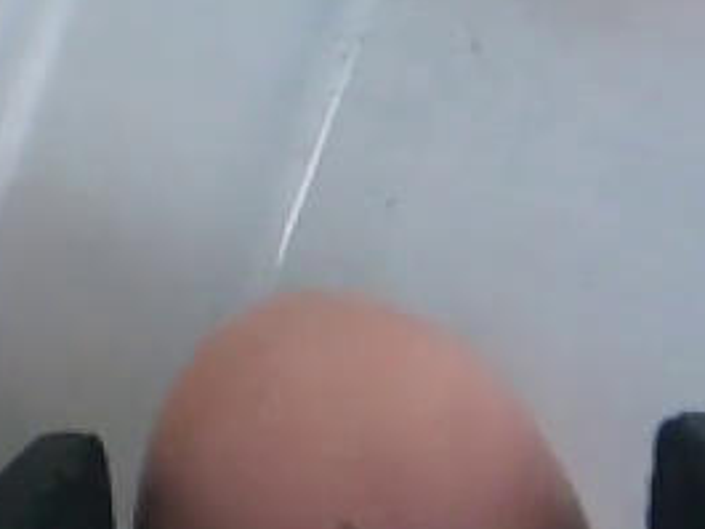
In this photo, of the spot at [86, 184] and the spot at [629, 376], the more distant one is the spot at [86, 184].
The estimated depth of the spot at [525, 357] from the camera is 15.4 centimetres.
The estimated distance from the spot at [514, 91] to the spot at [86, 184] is 5.8 centimetres.
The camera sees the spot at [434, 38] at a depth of 16.1 centimetres.
